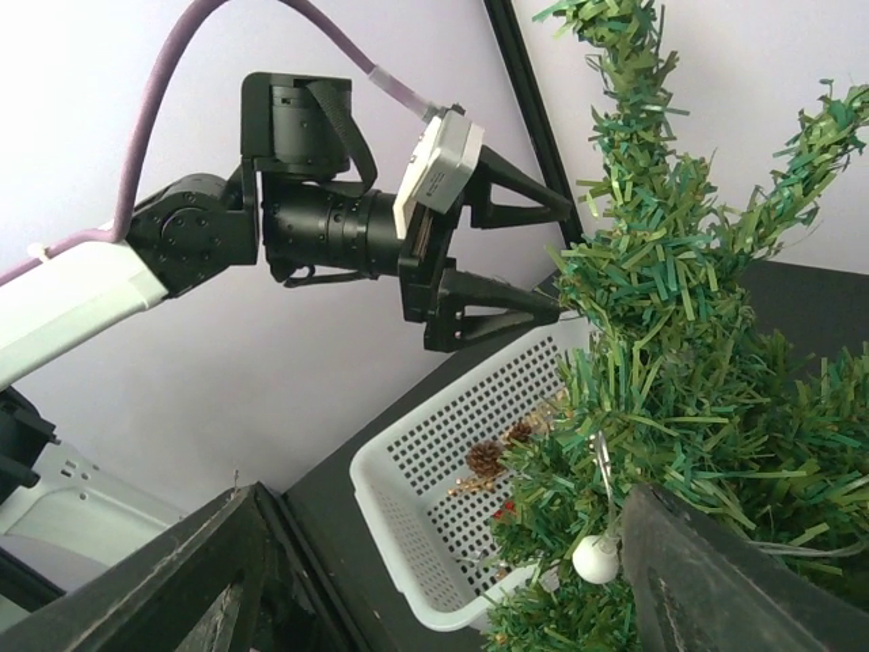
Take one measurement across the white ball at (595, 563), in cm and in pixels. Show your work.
Actual span ≈ 1.5 cm
Edge pixels: (595, 535), (595, 583)
Apparent span = 583 - 535 = 48 px
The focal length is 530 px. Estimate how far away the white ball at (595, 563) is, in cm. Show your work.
Depth = focal length · actual span / apparent span = 530 · 1.5 / 48 = 16.6 cm
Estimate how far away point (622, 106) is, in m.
0.147
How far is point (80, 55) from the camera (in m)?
0.579
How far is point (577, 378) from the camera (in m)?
0.172
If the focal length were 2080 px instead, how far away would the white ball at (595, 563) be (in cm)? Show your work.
Depth = focal length · actual span / apparent span = 2080 · 1.5 / 48 = 65.0 cm
